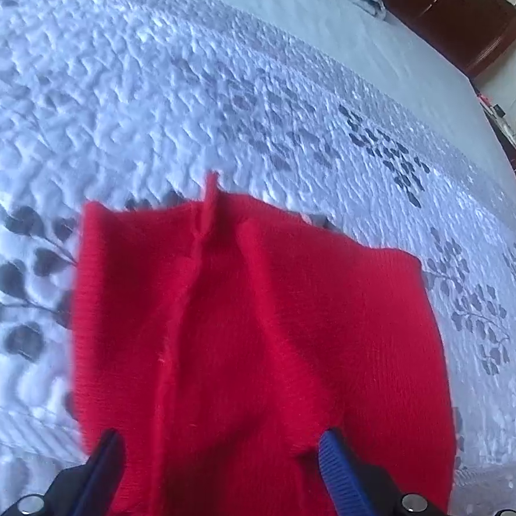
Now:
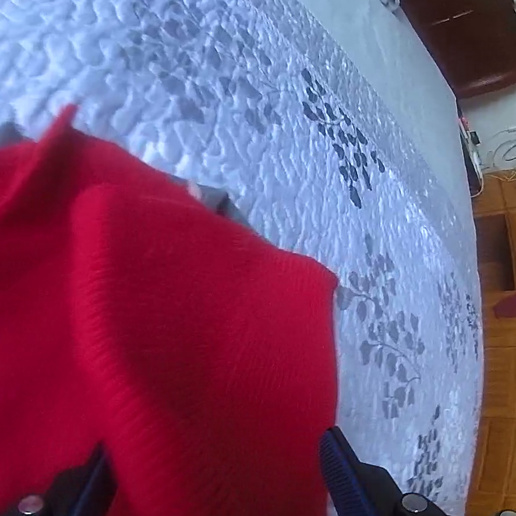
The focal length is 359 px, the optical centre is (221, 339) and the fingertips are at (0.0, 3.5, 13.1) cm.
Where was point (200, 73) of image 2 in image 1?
[272, 133]
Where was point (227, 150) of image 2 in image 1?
[313, 187]
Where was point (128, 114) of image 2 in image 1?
[242, 174]
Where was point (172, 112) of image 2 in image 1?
[268, 167]
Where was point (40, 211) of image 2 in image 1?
[221, 241]
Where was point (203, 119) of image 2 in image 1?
[289, 167]
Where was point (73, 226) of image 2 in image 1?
[242, 251]
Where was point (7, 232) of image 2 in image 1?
[207, 253]
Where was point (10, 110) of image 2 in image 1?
[167, 182]
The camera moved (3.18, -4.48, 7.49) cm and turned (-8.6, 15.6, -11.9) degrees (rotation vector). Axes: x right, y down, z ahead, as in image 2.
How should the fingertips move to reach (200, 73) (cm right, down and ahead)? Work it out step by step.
Match in image 1: (272, 133)
Lens distortion: too large to triangulate
Depth by eye ≈ 21.5 cm
Right of the camera ≈ -1.6 cm
Down from the camera ≈ -20.0 cm
From the fingertips = (right, down, depth) - fingertips = (-1.6, -20.0, 21.5) - (0.0, 3.5, 13.1) = (-1.6, -23.5, 8.4) cm
Between the fingers? no
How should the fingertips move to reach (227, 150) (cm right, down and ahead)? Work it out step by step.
Match in image 1: (313, 187)
Lens distortion: too large to triangulate
Depth by eye ≈ 22.9 cm
Right of the camera ≈ 0.4 cm
Down from the camera ≈ -13.4 cm
From the fingertips = (right, down, depth) - fingertips = (0.4, -13.4, 22.9) - (0.0, 3.5, 13.1) = (0.4, -16.9, 9.8) cm
Between the fingers? no
